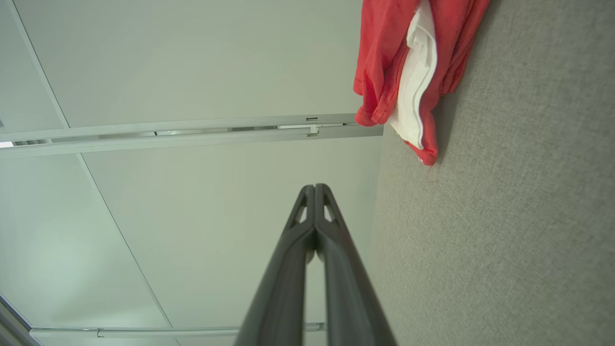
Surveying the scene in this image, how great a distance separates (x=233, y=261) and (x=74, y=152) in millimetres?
516

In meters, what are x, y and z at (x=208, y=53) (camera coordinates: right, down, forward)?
(-0.211, -0.256, 0.504)

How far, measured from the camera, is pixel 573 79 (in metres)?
0.097

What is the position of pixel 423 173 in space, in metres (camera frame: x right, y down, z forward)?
(0.106, 0.001, 0.219)

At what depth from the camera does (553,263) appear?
11.1 centimetres

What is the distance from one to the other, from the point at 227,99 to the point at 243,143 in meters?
0.108

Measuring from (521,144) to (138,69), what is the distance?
2.125 ft

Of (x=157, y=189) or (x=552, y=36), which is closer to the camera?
(x=552, y=36)

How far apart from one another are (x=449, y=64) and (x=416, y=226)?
147mm

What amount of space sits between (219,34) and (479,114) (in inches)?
20.23

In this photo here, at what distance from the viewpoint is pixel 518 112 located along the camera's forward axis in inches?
4.87

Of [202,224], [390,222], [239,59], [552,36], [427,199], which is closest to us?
[552,36]

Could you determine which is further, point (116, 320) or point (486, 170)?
point (116, 320)

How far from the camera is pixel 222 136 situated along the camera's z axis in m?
0.584

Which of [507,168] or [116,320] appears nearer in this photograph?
[507,168]

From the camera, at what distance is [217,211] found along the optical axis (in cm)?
67.6

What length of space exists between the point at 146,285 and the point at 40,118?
570 mm

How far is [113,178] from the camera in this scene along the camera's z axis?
0.610 metres

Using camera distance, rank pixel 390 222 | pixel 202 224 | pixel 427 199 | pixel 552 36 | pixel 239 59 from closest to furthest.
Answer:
pixel 552 36
pixel 427 199
pixel 390 222
pixel 239 59
pixel 202 224

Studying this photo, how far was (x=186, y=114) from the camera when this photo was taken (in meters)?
0.555

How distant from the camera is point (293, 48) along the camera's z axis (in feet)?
1.673

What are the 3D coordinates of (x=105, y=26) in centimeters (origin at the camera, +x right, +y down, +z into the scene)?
(-41.3, -29.9, 46.5)

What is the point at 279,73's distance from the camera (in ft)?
1.739
